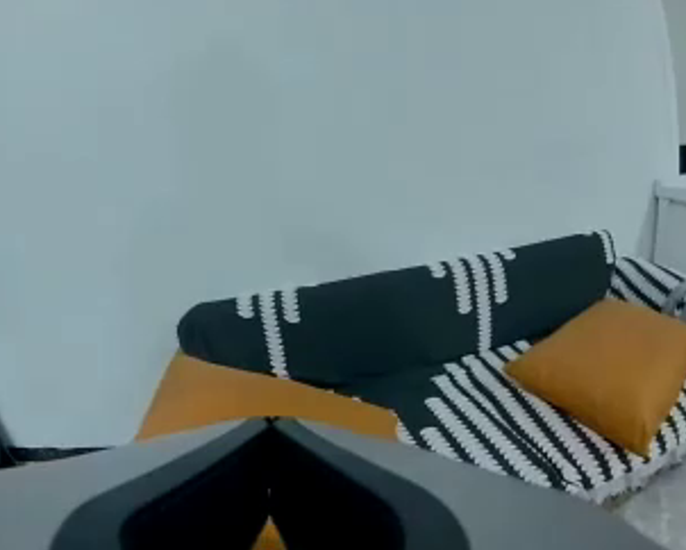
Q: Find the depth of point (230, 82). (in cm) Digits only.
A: 83.9
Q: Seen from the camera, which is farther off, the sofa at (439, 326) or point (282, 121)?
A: sofa at (439, 326)
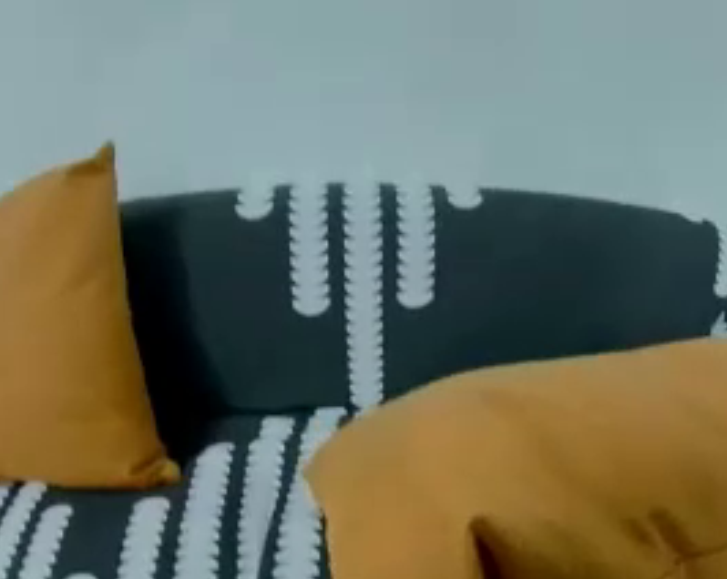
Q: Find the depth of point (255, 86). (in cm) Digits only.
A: 54.4
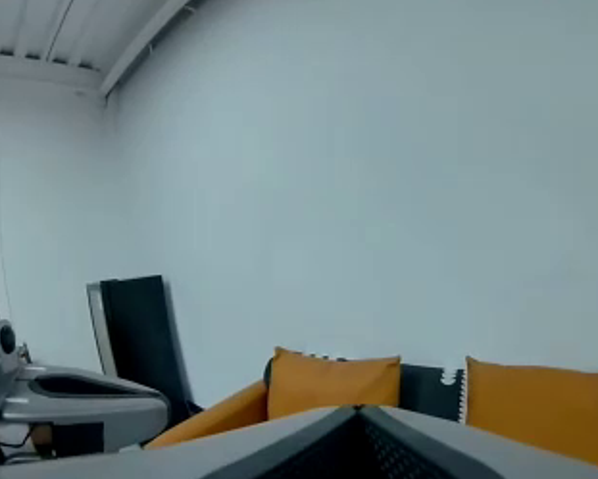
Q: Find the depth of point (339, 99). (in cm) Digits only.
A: 105.2
